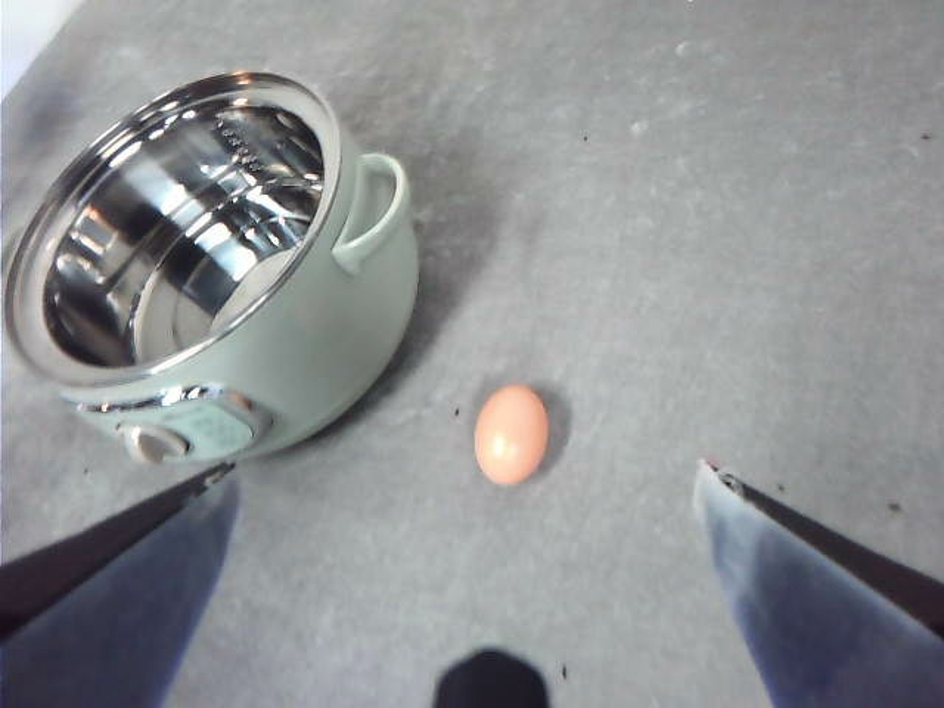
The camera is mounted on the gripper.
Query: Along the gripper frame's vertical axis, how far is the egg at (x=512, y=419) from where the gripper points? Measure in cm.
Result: The gripper should go 10.1 centimetres down.
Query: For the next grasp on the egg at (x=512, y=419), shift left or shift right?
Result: The answer is right.
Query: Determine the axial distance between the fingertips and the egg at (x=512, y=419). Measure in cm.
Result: 22.3 centimetres more.
